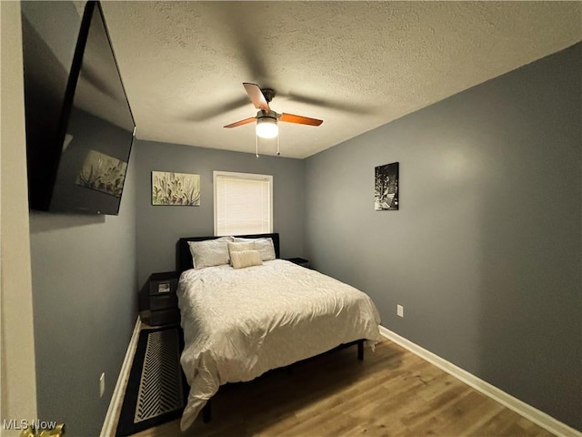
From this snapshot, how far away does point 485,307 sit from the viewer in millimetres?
1894

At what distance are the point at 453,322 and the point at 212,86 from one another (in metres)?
2.95

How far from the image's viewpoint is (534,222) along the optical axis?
5.34 feet

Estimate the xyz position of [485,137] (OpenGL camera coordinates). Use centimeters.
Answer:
(158, 66, -189)

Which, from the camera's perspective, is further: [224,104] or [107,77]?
[224,104]

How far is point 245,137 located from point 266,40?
5.97ft

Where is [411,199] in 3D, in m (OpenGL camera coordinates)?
(1.29, 0.20, -2.47)

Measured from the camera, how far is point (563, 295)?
1.51 m

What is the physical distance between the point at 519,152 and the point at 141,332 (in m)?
4.14

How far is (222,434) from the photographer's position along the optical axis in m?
1.53

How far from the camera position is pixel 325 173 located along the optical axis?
3.82 metres

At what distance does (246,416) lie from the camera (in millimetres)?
1666

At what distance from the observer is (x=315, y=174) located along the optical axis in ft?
13.4

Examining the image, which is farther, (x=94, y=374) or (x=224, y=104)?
(x=224, y=104)

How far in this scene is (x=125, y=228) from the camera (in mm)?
2439

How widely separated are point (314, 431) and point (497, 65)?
2.86m

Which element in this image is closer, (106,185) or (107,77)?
(107,77)

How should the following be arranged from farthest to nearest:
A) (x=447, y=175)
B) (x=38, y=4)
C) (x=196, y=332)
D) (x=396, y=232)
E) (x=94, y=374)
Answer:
(x=396, y=232) → (x=447, y=175) → (x=196, y=332) → (x=94, y=374) → (x=38, y=4)

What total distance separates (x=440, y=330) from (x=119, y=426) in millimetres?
2690

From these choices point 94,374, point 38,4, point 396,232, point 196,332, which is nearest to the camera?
point 38,4

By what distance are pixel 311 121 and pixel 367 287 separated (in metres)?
2.15

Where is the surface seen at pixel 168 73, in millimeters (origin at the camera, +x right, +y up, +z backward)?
(-908, 1076, -1721)

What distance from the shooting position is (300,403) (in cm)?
178
